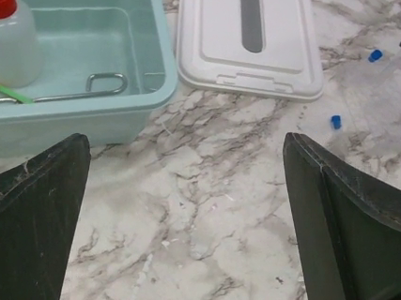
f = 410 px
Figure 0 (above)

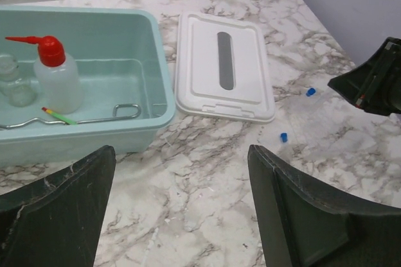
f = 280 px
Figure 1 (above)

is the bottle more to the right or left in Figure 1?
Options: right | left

left

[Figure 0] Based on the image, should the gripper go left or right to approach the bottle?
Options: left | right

left

